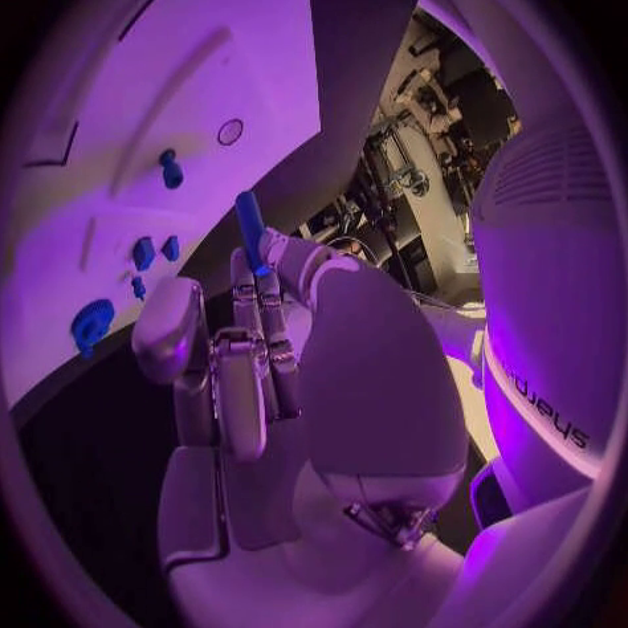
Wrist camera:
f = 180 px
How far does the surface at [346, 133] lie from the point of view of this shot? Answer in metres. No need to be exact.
Approx. 0.22 m
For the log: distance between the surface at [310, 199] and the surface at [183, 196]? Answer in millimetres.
Approx. 369 mm
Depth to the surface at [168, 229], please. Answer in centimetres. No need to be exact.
Approx. 14 cm
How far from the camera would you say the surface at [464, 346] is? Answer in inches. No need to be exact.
Approx. 12 in
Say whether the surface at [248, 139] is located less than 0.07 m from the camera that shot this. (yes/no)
No
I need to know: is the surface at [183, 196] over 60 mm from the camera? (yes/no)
Yes
